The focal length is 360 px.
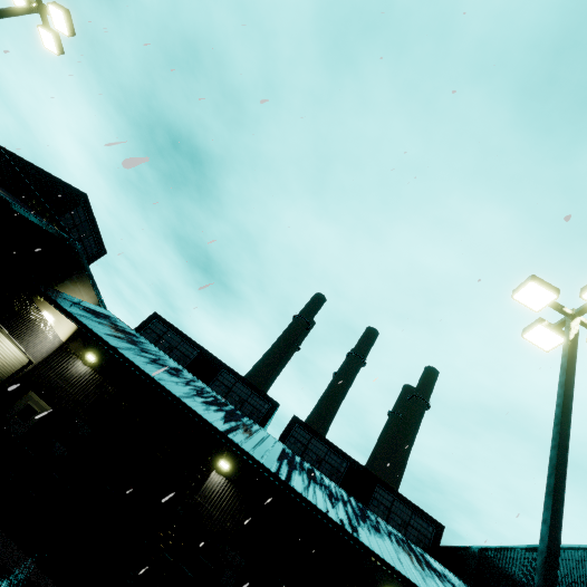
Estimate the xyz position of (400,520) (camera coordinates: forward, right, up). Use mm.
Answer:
(21548, 6291, -13239)

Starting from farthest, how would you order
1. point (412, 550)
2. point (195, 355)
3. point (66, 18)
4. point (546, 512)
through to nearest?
point (195, 355) → point (412, 550) → point (66, 18) → point (546, 512)

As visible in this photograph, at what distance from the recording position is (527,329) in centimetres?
836

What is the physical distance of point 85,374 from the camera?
19908 mm

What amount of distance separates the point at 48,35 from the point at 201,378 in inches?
738

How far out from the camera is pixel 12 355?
1826 cm

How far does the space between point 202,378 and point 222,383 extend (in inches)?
51.9

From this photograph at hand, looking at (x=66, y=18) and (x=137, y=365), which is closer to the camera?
(x=66, y=18)

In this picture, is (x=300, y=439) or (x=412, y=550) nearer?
(x=412, y=550)

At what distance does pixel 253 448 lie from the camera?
14745 millimetres

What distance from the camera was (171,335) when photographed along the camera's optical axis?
25289 mm

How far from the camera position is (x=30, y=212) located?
48.6 ft

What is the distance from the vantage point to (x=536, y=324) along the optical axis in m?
8.10

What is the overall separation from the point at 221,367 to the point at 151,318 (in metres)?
6.10

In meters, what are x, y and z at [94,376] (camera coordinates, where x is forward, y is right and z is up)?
(19.92, -10.55, -4.37)

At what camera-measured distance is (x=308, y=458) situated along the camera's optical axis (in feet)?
74.0

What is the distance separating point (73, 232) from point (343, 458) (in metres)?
20.8

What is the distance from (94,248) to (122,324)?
216 inches

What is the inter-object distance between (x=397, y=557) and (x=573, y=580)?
6526mm

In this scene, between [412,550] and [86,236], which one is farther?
[86,236]

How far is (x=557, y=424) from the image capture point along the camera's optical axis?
6.00 m

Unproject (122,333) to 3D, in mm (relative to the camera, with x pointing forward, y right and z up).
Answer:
(18576, -8558, -1939)

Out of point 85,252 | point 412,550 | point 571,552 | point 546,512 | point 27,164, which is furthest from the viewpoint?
point 85,252
